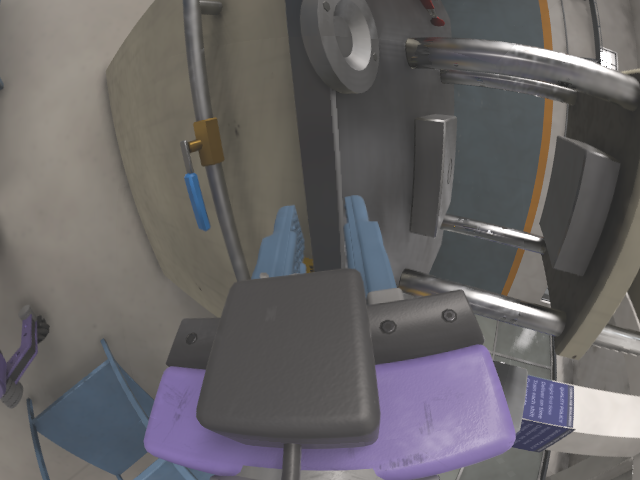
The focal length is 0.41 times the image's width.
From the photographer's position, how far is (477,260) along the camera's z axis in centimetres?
442.4

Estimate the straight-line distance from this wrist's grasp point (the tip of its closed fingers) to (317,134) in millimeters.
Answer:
81

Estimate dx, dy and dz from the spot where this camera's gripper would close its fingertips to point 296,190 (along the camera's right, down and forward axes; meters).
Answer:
(-0.029, -0.044, 0.134)

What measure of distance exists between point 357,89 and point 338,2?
6.9 cm

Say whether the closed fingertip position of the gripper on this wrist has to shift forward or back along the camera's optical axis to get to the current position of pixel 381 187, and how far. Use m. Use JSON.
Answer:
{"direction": "forward", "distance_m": 0.128}

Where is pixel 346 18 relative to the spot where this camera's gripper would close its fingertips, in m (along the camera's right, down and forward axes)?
(0.019, -0.161, -0.007)

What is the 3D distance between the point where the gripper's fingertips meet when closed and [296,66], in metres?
0.128

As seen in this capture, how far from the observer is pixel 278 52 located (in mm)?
215

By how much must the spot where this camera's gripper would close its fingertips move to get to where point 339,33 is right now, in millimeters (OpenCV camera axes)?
(13, -143, -6)

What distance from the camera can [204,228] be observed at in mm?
300

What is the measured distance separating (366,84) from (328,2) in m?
0.075

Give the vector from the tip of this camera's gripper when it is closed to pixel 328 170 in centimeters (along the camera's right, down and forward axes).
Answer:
(0.5, -4.4, 4.9)

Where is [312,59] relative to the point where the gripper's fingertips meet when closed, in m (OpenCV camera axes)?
(-0.007, -0.103, -0.020)

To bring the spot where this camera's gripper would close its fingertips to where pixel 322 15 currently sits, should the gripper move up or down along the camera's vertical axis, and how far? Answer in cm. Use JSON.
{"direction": "up", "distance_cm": 12.5}

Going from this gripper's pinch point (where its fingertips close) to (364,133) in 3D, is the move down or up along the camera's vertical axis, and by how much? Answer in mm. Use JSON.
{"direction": "up", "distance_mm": 86}

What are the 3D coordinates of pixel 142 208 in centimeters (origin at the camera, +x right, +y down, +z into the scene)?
(-59.0, -10.5, 71.9)

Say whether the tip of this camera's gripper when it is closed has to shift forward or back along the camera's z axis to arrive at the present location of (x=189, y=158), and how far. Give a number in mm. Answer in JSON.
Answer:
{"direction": "forward", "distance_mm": 101}

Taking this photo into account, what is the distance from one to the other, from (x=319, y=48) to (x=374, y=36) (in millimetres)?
87

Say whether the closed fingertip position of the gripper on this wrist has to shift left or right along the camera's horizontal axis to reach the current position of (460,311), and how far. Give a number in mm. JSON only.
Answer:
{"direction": "right", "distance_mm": 38}

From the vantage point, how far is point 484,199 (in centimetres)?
386.1
